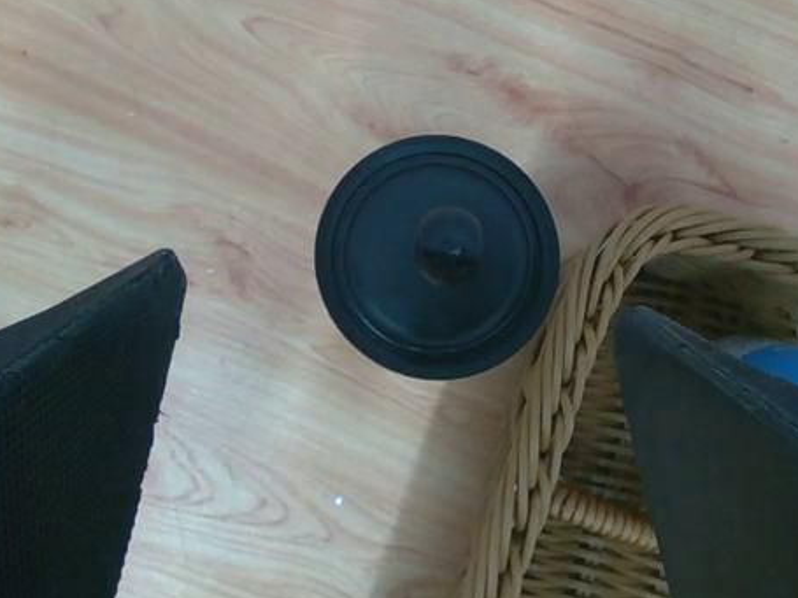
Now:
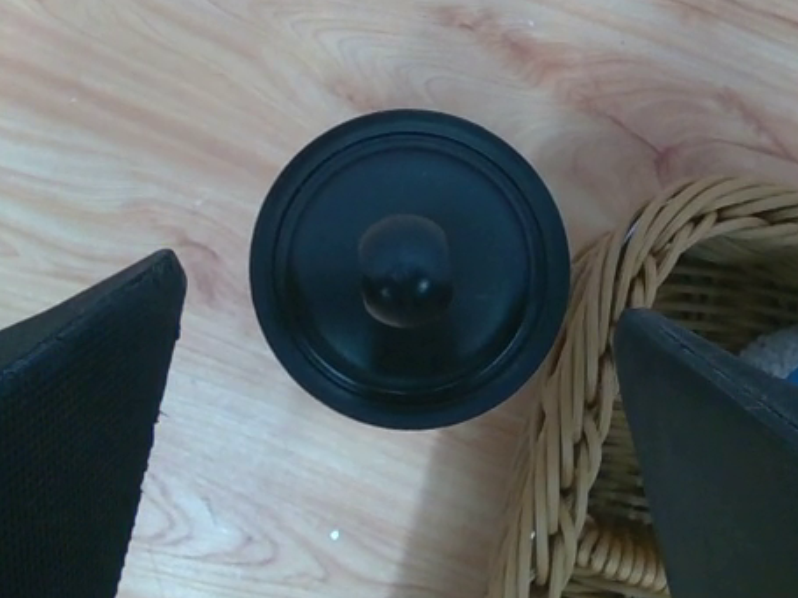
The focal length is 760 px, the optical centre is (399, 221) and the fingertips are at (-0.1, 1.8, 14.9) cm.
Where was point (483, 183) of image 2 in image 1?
[497, 194]
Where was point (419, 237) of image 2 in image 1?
[462, 223]
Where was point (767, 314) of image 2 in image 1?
[711, 325]
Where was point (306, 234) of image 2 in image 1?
[359, 226]
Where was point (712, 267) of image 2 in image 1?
[668, 283]
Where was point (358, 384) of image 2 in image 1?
[396, 344]
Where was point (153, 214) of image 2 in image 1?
[196, 216]
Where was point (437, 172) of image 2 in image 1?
[463, 184]
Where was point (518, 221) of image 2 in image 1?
[522, 225]
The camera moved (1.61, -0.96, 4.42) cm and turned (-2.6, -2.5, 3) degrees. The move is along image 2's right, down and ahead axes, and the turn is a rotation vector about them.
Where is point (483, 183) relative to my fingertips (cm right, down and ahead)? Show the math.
Match in image 1: (497, 194)
Lens distortion: small
Without the rotation = (497, 194) rotated by (2.6, 2.5, -3) degrees = (529, 153)
Disparity in x = 529 − 483 = 46 px
Pixels from centre = 529 − 399 = 130 px
Depth = (focal length × move right − pixels from centre × move ahead) / disparity = (760 × 1.61 − 130 × 4.42) / 46 = (1223.6 − 574.6) / 46 = 649 / 46 = 14.1 cm
Right of the camera = (x − centre x) × depth / focal length = (483 − 399) × 14.1 / 760 = 1.6 cm
Down from the camera = (y − centre y) × depth / focal length = (183 − 221) × 14.1 / 760 = -0.7 cm
Offset = (right, down, depth) − fingertips = (1.6, -0.7, 14.1) − (-0.1, 1.8, 14.9) = (1.7, -2.5, -0.8) cm
Between the fingers? no
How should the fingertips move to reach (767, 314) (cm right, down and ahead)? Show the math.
Match in image 1: (711, 325)
Lens distortion: small
Without the rotation = (711, 325) rotated by (2.6, 2.5, -3) degrees = (753, 274)
Disparity in y = 274 − 314 = -40 px
Pixels from centre = 274 − 221 = 53 px
Depth = (focal length × move down − pixels from centre × move ahead) / disparity = (760 × (-0.96) − 53 × 4.42) / (-40) = (-729.6 − 234.26) / (-40) = -963.86 / (-40) = 24.1 cm
Right of the camera = (x − centre x) × depth / focal length = (767 − 399) × 24.1 / 760 = 11.7 cm
Down from the camera = (y − centre y) × depth / focal length = (314 − 221) × 24.1 / 760 = 2.9 cm
Offset = (right, down, depth) − fingertips = (11.7, 2.9, 24.1) − (-0.1, 1.8, 14.9) = (11.8, 1.1, 9.2) cm
Between the fingers? no
